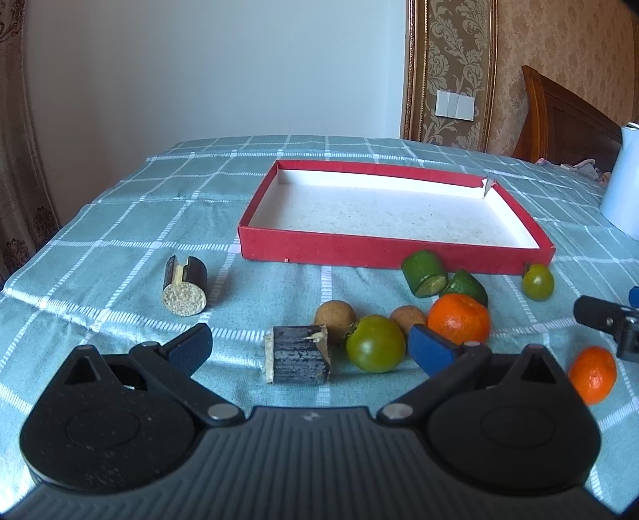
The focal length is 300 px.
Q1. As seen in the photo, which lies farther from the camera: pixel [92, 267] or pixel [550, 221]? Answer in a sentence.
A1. Pixel [550, 221] lies farther out.

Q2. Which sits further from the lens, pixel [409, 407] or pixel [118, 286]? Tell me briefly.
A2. Looks like pixel [118, 286].

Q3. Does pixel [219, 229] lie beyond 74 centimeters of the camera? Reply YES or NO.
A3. NO

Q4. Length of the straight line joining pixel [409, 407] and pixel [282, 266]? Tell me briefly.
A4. Best guess: 20.6 centimeters.

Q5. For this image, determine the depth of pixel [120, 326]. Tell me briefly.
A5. Maybe 19.2 centimeters.

